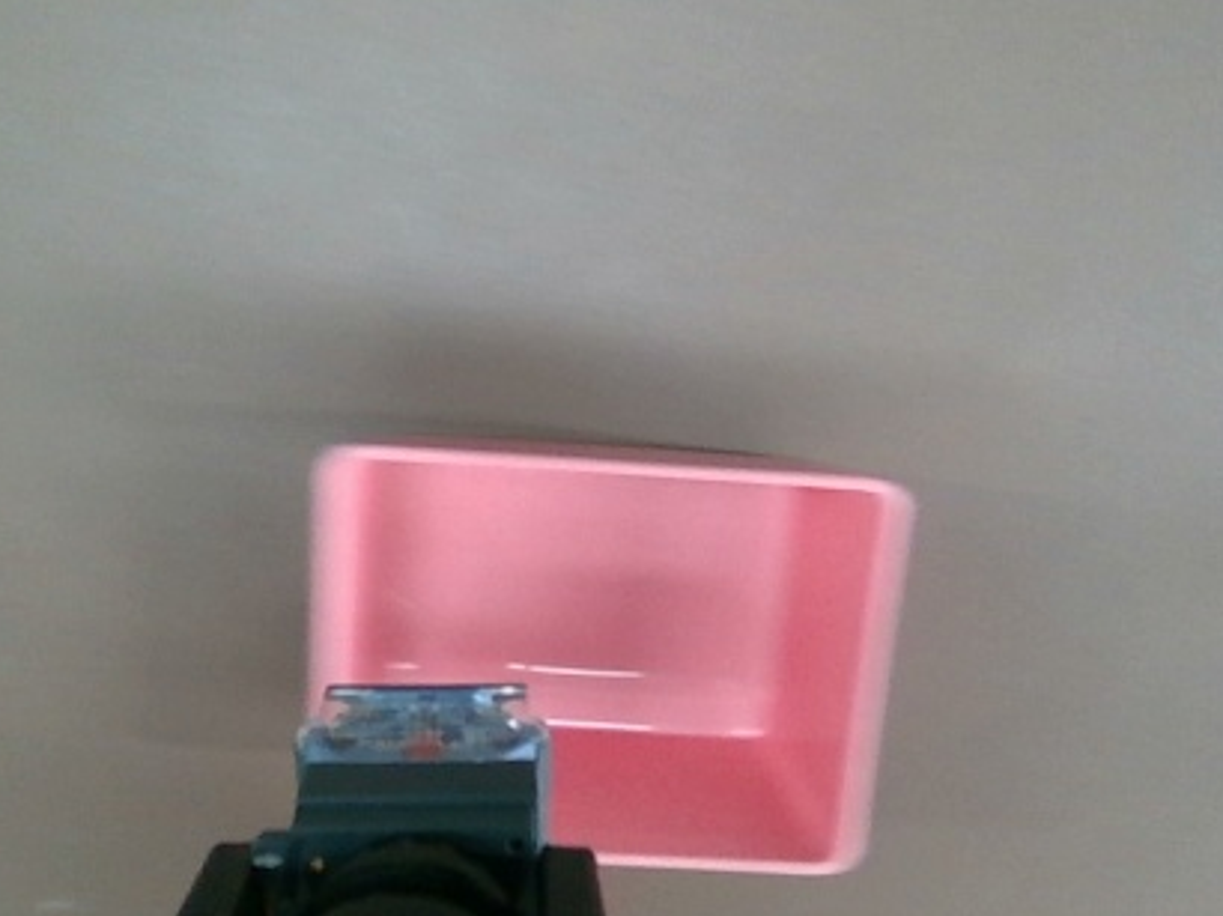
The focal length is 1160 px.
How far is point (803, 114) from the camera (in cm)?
33.3
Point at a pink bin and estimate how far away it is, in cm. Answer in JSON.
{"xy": [693, 610], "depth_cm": 36.3}
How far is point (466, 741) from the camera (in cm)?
16.8
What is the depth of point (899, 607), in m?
0.364
